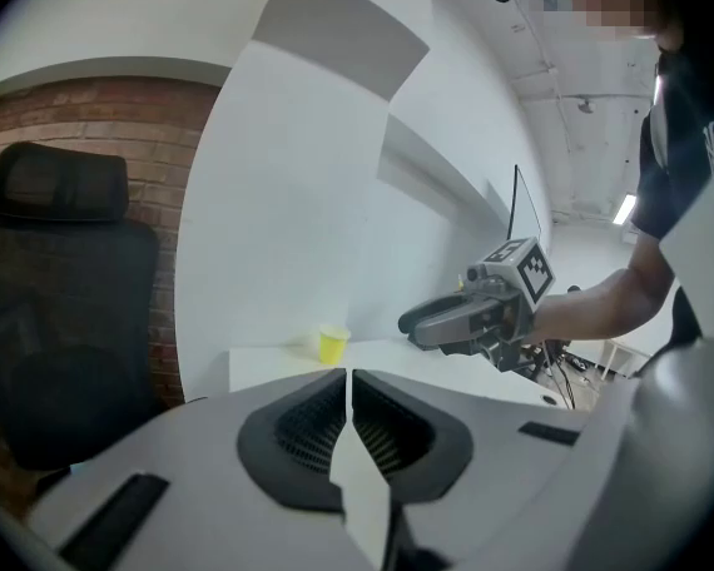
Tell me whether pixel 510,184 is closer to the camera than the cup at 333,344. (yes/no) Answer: No.
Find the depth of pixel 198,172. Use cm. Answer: 26.0 cm.
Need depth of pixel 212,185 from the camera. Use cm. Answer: 28.2 cm.
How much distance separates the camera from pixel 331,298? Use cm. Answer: 48.5 cm.
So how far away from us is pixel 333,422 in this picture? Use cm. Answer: 8.8 cm.
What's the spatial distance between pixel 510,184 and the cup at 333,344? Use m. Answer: 1.647 m.
